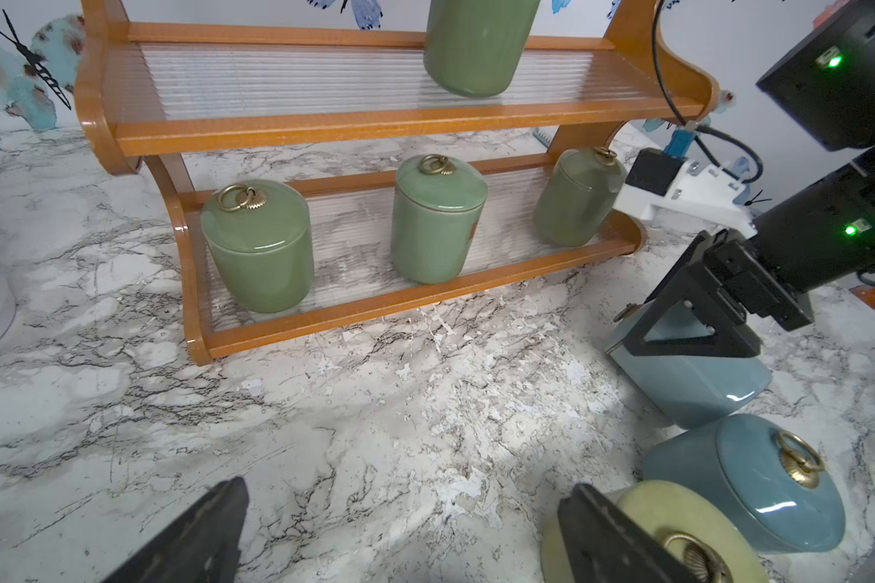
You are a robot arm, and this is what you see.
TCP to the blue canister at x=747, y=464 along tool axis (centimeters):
8.1
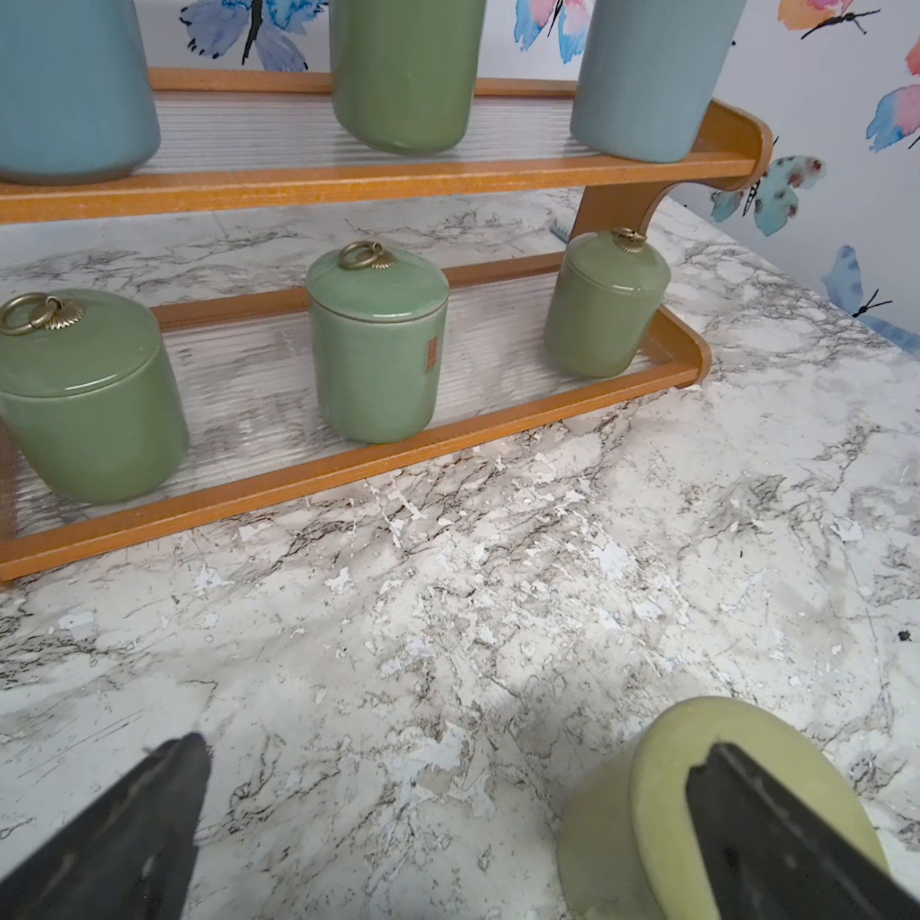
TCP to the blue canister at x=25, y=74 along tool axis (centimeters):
14.0
